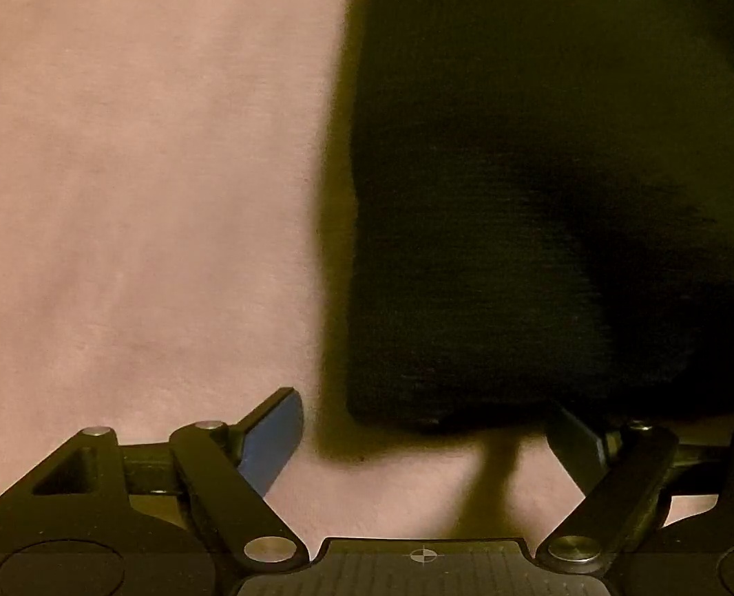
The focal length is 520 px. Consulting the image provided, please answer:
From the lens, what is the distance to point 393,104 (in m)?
0.153

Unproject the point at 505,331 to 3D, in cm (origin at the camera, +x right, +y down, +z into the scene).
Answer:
(3.6, 0.9, 13.2)

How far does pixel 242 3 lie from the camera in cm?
21.9

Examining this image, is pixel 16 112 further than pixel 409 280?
Yes

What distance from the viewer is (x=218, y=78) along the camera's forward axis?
0.203 metres

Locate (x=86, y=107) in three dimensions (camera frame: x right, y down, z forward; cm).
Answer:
(-12.0, -7.8, 18.3)

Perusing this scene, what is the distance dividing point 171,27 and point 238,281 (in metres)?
0.132

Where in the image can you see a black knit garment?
(558, 151)

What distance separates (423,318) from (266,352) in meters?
0.063

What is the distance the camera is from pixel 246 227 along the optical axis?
185mm

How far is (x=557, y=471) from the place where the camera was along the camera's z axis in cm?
17.0

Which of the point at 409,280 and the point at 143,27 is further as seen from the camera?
the point at 143,27

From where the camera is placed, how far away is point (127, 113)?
0.188m

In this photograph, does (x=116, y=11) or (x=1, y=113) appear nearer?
(x=1, y=113)

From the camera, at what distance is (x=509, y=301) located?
133mm

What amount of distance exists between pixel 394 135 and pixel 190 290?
0.087m

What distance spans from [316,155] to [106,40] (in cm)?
11.9

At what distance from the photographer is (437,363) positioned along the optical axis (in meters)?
0.133

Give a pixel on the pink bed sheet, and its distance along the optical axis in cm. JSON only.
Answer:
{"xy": [75, 131], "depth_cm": 17.9}
